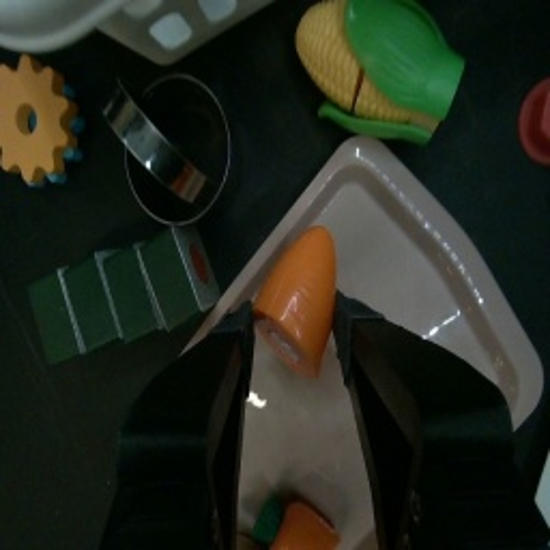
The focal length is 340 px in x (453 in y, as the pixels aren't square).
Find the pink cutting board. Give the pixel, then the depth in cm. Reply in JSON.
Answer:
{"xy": [441, 269], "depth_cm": 18.0}

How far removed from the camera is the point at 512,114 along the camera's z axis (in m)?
0.17

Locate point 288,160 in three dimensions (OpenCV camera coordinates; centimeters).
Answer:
(0.7, -4.6, 18.3)

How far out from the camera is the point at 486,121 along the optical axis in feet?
0.58

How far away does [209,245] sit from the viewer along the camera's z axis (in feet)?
0.62

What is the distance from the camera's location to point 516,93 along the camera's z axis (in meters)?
0.17

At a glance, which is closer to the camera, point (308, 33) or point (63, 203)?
point (308, 33)

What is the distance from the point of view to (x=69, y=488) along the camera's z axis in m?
0.21

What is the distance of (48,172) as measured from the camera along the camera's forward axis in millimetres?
180

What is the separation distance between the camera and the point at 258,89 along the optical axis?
18.3cm

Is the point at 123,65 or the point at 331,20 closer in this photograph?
the point at 331,20

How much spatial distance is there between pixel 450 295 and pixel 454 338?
1.8 cm

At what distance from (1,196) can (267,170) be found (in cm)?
16.2

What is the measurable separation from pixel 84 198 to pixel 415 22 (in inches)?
7.37

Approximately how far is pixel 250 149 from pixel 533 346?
0.17m

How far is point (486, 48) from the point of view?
174 millimetres

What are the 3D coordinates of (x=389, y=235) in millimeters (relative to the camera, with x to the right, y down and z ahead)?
(61, -15, 182)
